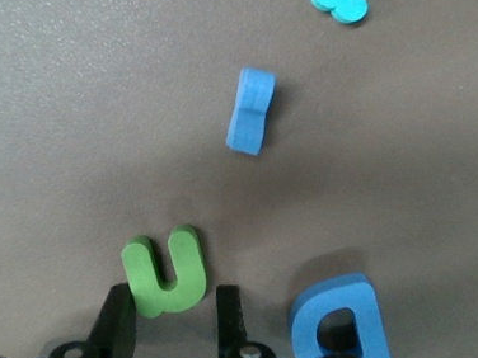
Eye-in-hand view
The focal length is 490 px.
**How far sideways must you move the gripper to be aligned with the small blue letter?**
2.3 cm to the right

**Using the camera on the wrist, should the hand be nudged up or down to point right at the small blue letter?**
up

